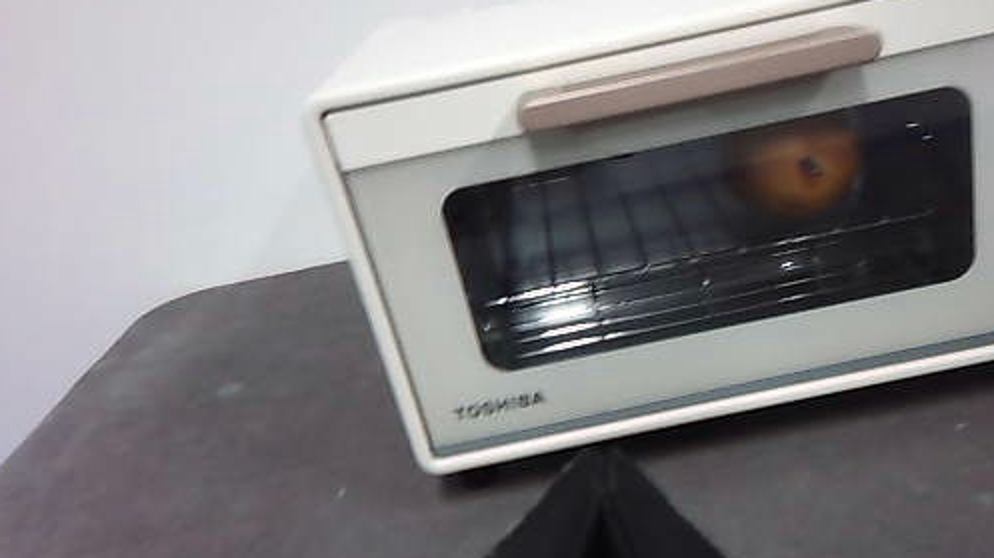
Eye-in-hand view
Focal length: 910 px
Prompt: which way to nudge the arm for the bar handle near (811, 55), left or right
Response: right

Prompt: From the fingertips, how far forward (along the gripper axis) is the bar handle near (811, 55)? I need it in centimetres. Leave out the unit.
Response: 23.7

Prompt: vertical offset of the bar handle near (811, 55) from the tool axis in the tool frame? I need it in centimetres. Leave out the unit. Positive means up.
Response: 3.8

